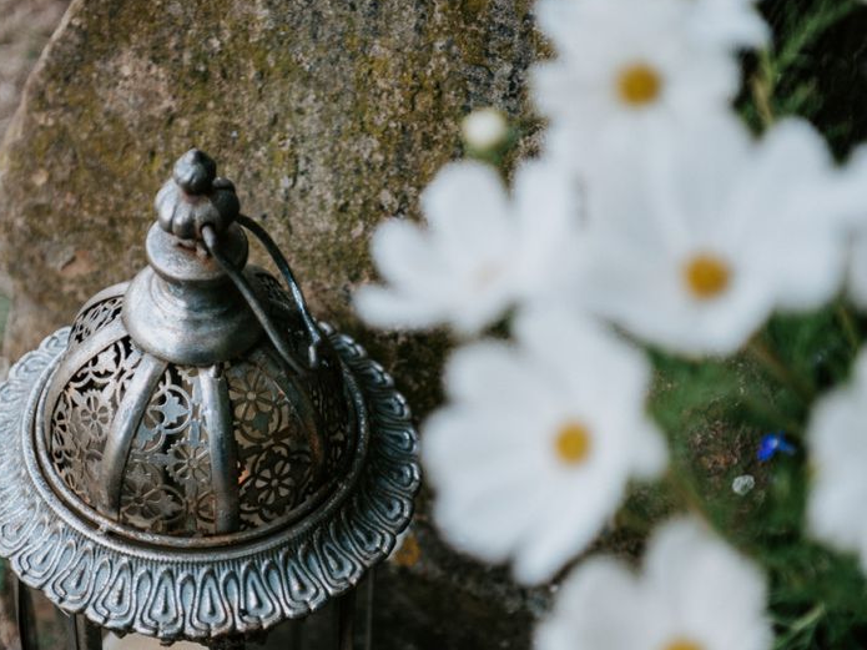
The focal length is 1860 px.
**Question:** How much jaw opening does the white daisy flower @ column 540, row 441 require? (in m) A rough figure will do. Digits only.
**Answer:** 0.06

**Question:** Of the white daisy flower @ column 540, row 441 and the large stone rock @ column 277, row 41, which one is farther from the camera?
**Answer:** large stone rock

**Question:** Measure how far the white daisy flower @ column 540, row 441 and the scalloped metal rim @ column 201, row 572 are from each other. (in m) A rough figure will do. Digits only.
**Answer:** 0.29

